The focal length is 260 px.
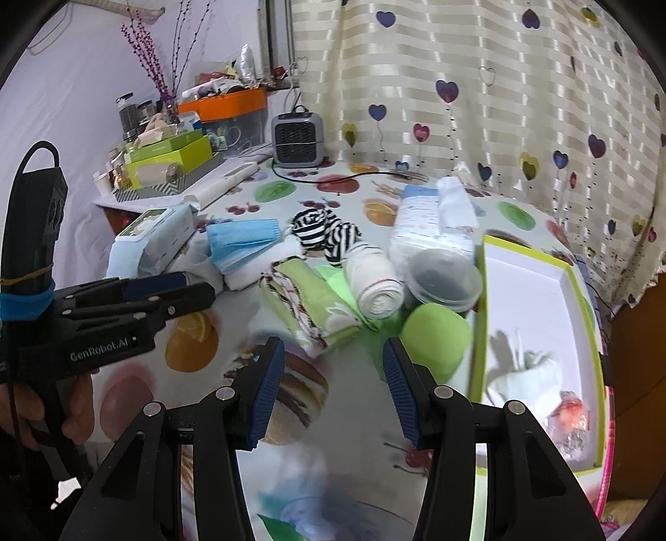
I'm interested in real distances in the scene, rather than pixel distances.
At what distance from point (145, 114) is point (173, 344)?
1157 millimetres

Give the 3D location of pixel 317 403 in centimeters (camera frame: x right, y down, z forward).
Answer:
(-1.1, 10.0, 18.9)

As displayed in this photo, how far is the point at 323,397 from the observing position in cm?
19.2

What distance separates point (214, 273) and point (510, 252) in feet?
1.215

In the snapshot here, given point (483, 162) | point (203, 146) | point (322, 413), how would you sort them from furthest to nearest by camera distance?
point (203, 146), point (483, 162), point (322, 413)

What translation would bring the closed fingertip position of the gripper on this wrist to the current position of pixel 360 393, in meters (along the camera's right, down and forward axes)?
(0.023, 0.057, 0.064)

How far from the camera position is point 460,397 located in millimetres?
71

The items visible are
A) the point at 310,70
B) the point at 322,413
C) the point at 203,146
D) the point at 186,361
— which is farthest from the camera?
the point at 203,146

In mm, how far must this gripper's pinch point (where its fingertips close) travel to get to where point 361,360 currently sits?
97

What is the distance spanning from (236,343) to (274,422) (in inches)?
3.50

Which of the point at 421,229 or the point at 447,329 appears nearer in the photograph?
the point at 447,329

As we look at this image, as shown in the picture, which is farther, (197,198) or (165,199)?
(165,199)

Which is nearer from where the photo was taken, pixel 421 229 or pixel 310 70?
pixel 421 229

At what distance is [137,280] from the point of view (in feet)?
0.533

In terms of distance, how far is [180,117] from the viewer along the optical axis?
619 mm

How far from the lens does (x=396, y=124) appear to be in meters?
0.550

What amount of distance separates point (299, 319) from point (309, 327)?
12 millimetres

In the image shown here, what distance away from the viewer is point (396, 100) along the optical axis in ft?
1.678

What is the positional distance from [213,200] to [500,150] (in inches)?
27.27

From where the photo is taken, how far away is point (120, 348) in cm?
8.8

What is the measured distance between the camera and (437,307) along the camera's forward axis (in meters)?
0.178

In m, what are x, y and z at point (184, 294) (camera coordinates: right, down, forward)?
(-0.096, 0.010, 0.148)

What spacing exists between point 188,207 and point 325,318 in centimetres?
30.3

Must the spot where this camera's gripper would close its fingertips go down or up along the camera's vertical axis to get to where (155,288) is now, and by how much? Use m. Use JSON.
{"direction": "up", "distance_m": 0.029}

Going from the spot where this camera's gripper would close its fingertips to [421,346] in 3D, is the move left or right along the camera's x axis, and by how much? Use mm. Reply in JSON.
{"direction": "right", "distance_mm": 58}

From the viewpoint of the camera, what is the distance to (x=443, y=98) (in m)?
0.490

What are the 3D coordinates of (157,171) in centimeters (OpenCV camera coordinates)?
(-43.5, -27.0, 49.1)
